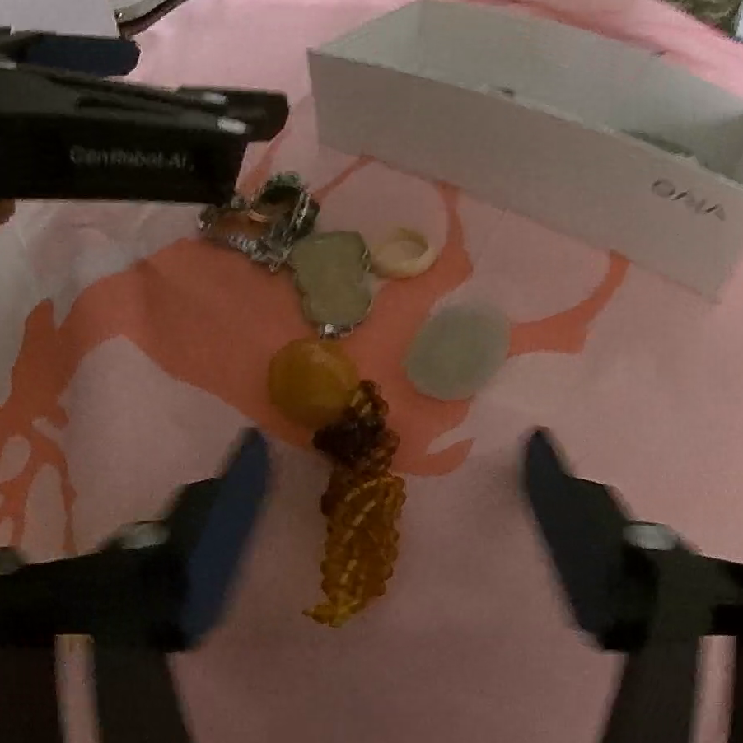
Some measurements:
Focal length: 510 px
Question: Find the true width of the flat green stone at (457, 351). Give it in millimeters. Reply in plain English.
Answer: The flat green stone at (457, 351) is approximately 25 millimeters in width.

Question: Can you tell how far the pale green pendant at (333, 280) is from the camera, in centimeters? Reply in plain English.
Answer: The depth of the pale green pendant at (333, 280) is 16.6 centimeters.

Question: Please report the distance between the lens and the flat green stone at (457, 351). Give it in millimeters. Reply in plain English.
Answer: The flat green stone at (457, 351) sits 145 millimeters from the camera.

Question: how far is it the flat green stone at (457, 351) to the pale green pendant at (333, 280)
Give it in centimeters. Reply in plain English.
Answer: The distance of the flat green stone at (457, 351) from the pale green pendant at (333, 280) is about 4.9 centimeters.

